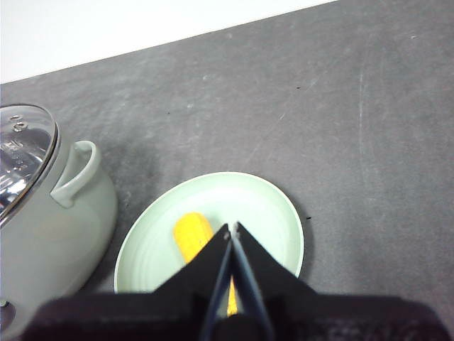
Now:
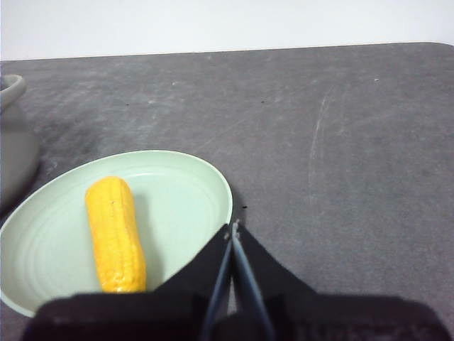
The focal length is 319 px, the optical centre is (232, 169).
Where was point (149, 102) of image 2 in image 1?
[188, 107]
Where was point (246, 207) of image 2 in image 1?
[310, 218]
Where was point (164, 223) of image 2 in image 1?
hidden
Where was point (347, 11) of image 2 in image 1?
out of view
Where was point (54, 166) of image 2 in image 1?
[128, 196]
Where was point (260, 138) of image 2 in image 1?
[306, 135]
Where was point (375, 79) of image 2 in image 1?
[412, 37]
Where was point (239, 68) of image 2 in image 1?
[264, 45]
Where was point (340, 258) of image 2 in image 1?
[407, 261]
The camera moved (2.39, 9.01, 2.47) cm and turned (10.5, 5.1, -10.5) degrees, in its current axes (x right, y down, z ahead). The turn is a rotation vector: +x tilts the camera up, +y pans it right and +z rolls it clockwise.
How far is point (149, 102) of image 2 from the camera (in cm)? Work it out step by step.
Match in image 1: (188, 107)
Lens distortion: small
Corrected for the turn = (188, 107) rotated by (-10.5, -5.1, 10.5) degrees = (167, 156)
Disparity in y = 156 − 102 = 54 px
Pixels from centre = 156 − 169 = -13 px
Depth = (focal length × move down − pixels from centre × move ahead) / disparity = (319 × 9.01 − (-13) × 2.47) / 54 = (2874.19 − (-32.11)) / 54 = 2906.3 / 54 = 53.8 cm
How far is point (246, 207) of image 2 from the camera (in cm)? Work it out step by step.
Match in image 1: (310, 218)
Lens distortion: small
Corrected for the turn = (310, 218) rotated by (-10.5, -5.1, 10.5) degrees = (268, 290)
Disparity in y = 290 − 207 = 83 px
Pixels from centre = 290 − 169 = 121 px
Depth = (focal length × move down − pixels from centre × move ahead) / disparity = (319 × 9.01 − 121 × 2.47) / 83 = (2874.19 − 298.87) / 83 = 2575.32 / 83 = 31.0 cm
